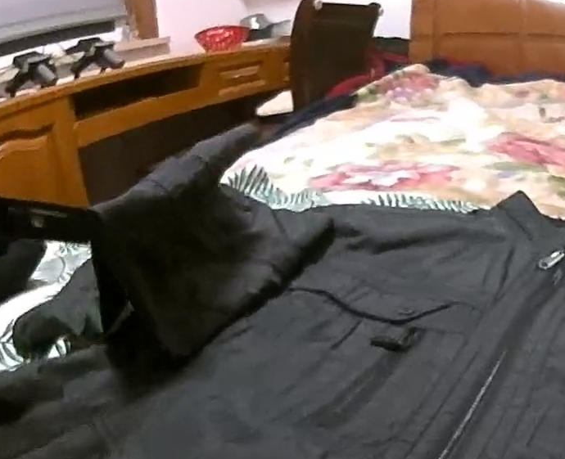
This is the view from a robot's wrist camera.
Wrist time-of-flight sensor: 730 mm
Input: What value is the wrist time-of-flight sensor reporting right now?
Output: 730 mm
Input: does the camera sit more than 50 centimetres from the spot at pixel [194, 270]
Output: no
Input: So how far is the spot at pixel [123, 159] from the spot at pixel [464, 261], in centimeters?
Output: 130.1
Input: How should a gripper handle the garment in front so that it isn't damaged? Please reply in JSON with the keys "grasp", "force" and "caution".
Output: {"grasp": "pinch a fold or edge of the fabric", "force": "gentle but firm enough not to slip", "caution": "avoid snagging the zips and move slowly so the fabric doesn't bunch up"}
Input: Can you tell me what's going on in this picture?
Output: A dark jacket is spread out on a bed with patterned bedding, with one part of it lifted up, and a wooden desk and a chair stand in the background.
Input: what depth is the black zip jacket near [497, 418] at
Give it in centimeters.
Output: 22.1
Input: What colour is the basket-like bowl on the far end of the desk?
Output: Red
